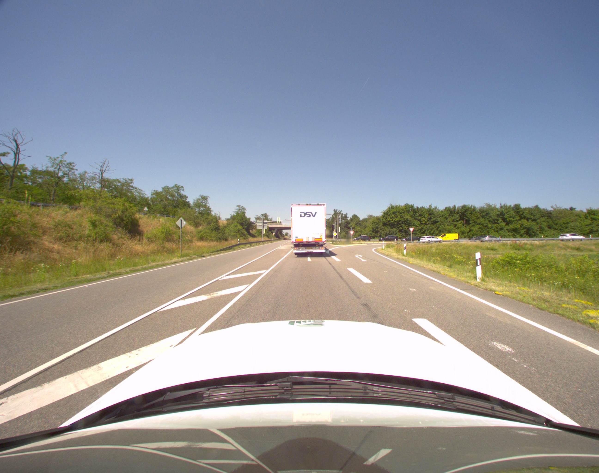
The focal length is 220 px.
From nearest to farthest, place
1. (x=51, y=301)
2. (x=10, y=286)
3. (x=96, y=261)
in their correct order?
(x=51, y=301)
(x=10, y=286)
(x=96, y=261)

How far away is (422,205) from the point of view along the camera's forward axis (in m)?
63.6

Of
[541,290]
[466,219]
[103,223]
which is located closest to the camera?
[541,290]

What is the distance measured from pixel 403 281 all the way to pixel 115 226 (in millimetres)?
23010

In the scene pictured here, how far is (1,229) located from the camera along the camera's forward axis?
10.5 metres

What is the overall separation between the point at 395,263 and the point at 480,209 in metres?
68.5

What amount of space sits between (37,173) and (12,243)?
31916 mm

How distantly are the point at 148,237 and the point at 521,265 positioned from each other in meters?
25.7

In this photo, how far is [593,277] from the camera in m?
7.46

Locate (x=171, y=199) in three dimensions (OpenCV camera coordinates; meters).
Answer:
(-41.75, -11.12, 70.56)

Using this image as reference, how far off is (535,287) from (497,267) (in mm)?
3136

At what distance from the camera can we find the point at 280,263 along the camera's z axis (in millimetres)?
12220

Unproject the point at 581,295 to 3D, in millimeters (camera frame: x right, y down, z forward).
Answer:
(7098, 1532, 5729)

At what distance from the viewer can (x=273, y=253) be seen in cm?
2008

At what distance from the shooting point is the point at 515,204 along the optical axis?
6442cm

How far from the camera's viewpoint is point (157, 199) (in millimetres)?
64596

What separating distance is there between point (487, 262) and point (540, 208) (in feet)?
257

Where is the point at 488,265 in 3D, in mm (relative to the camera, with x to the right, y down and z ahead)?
(9092, 1476, 11043)

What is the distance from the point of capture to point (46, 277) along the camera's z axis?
856cm

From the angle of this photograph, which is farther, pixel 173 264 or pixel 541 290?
pixel 173 264

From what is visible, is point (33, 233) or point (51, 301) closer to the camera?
point (51, 301)

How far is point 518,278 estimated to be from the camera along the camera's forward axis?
8.19 m

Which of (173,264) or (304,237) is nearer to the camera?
(173,264)
